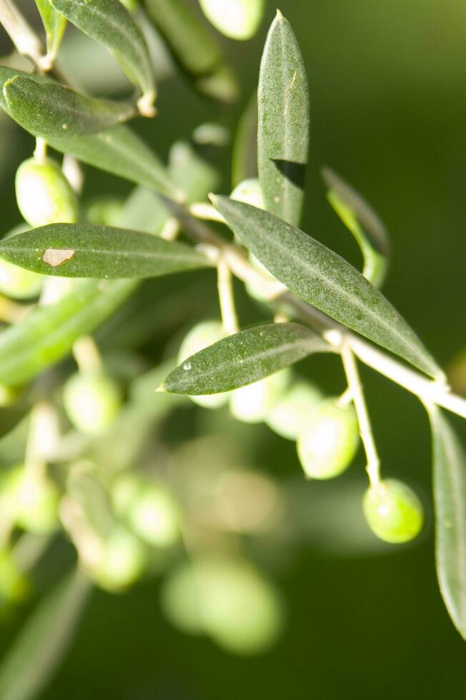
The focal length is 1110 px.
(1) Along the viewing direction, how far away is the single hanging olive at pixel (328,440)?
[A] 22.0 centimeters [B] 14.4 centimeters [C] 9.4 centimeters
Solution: A
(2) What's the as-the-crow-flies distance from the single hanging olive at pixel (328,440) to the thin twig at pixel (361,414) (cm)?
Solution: 0.8 centimeters
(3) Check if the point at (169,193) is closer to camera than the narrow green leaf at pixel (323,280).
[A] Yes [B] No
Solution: B
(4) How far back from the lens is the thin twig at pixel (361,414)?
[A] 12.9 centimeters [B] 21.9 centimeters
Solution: B
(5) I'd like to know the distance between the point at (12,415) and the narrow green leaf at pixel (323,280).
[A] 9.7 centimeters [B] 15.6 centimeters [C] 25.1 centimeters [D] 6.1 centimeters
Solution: A
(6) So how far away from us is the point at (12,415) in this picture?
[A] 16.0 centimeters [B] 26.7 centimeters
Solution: B
